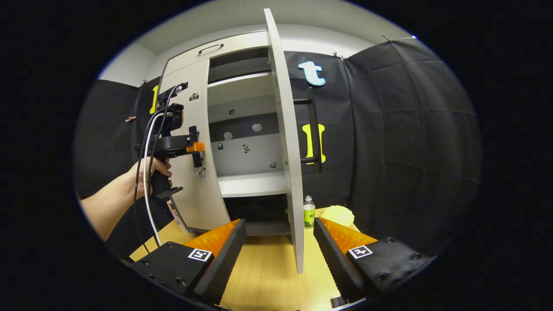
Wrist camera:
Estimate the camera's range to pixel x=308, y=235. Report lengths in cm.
58.6
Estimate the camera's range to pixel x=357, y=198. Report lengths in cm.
93.3
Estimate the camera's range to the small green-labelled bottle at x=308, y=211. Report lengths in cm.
61.8
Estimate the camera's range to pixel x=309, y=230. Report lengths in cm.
62.5
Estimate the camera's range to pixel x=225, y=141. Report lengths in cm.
69.3
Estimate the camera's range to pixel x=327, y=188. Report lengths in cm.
98.1
